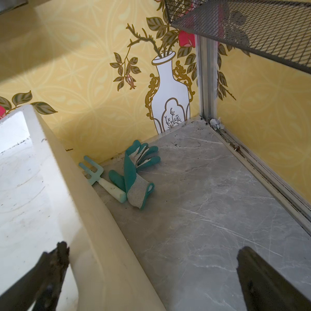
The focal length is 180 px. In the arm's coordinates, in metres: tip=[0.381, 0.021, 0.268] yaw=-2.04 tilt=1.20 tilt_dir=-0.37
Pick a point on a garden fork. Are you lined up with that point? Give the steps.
Garden fork: at (103, 181)
Where the gripper would land if lowered straight down: (189, 300)
Error right in the image: about -0.192 m
Error up in the image: about 0.239 m
Image right, in the arm's axes = (cos(yaw), sin(yaw)) = (cos(-2.04), sin(-2.04)) = (-0.452, -0.892)
Image up, in the arm's axes = (-sin(yaw), cos(yaw)) = (0.892, -0.452)
Move = error right * image right + error up * image up = -0.192 * (-0.452, -0.892) + 0.239 * (0.892, -0.452) = (0.300, 0.063) m
Target = tip + move = (0.381, 0.021) + (0.300, 0.063) = (0.681, 0.084) m
Length of the move = sqrt(0.300^2 + 0.063^2) = 0.307 m
Lined up (within 0.02 m)? 0.307 >= 0.02, so no
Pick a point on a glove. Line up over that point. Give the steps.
Glove: at (132, 172)
Where the gripper would land if lowered straight down: (189, 300)
Error right in the image: about -0.102 m
Error up in the image: about 0.235 m
Image right, in the arm's axes = (cos(yaw), sin(yaw)) = (cos(-2.04), sin(-2.04)) = (-0.452, -0.892)
Image up, in the arm's axes = (-sin(yaw), cos(yaw)) = (0.892, -0.452)
Move = error right * image right + error up * image up = -0.102 * (-0.452, -0.892) + 0.235 * (0.892, -0.452) = (0.256, -0.015) m
Target = tip + move = (0.381, 0.021) + (0.256, -0.015) = (0.637, 0.006) m
Length of the move = sqrt(0.256^2 + (-0.015)^2) = 0.256 m
Already lined up (within 0.02 m)? 0.256 >= 0.02, so no
